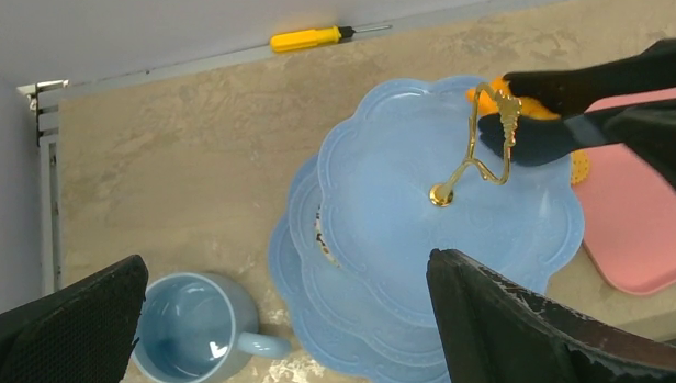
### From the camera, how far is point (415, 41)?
Close to 56.0 centimeters.

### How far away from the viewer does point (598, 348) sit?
It's about 7.5 centimeters away.

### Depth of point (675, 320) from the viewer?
Approximately 46.7 centimeters.

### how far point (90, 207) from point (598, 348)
I get 52.4 centimeters.

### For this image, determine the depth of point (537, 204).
The depth is 28.9 centimeters.

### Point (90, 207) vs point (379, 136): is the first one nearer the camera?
No

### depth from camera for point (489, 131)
Looks like 27.1 centimeters.

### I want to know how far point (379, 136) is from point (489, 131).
Estimated: 6.7 centimeters.

